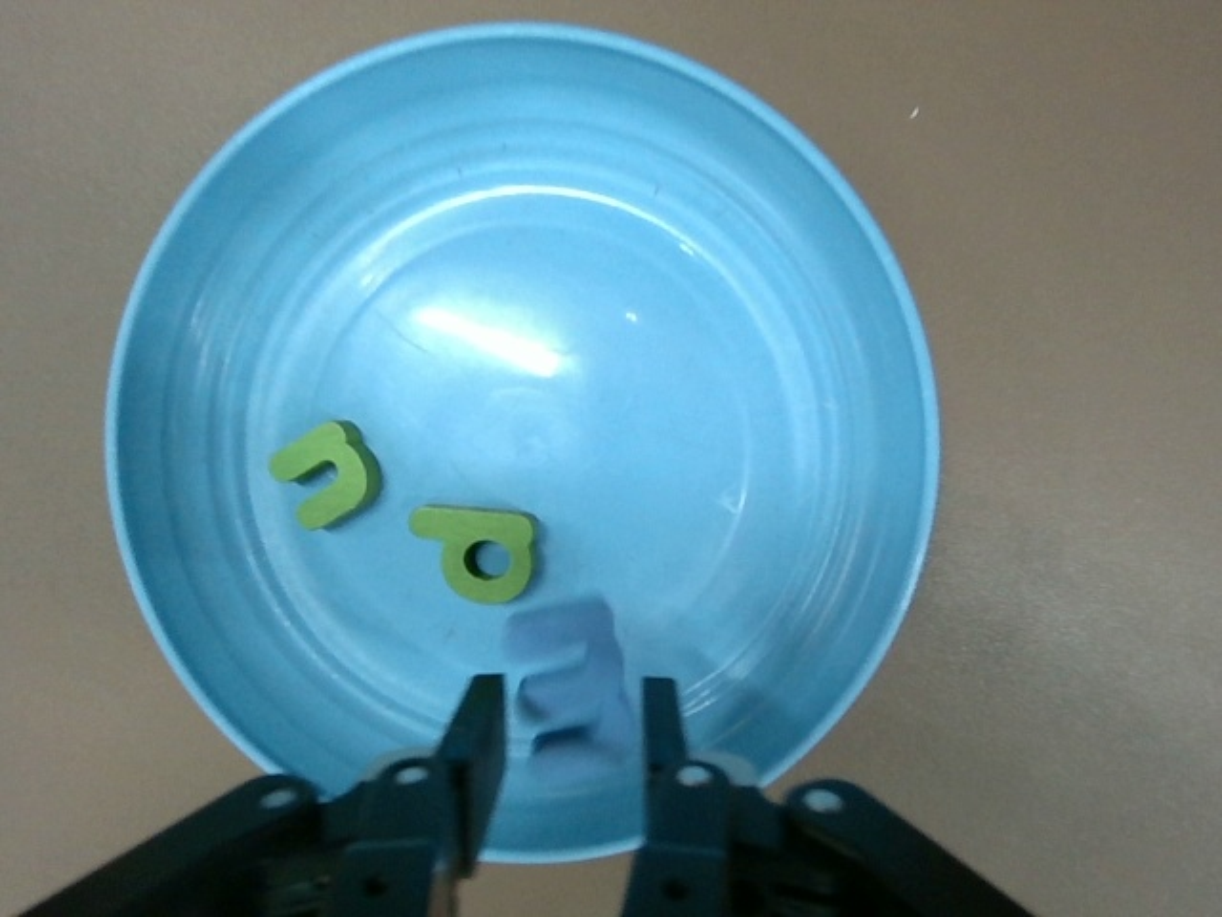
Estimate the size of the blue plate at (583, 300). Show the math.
True size ≈ 19.8 cm
Opposite edges: (137, 279), (913, 586)
Size in the image = √((913 - 137)² + (586 - 279)²) = 835 px
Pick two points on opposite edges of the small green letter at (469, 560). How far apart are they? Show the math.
True size ≈ 2.3 cm
Opposite edges: (466, 597), (474, 509)
Size in the image = √((474 - 466)² + (597 - 509)²) = 88 px
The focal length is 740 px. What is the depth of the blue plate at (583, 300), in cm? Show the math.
Depth = focal length · true size / size in the image = 740 · 19.8 / 835 = 17.5 cm
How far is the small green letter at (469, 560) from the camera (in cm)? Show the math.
Depth = focal length · true size / size in the image = 740 · 2.3 / 88 = 19.3 cm
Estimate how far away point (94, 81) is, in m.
0.197
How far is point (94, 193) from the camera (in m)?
0.199
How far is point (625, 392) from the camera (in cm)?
19.3
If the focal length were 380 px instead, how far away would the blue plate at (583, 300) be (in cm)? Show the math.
Depth = focal length · true size / size in the image = 380 · 19.8 / 835 = 9.0 cm
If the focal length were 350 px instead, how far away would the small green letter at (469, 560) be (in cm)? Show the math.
Depth = focal length · true size / size in the image = 350 · 2.3 / 88 = 9.1 cm
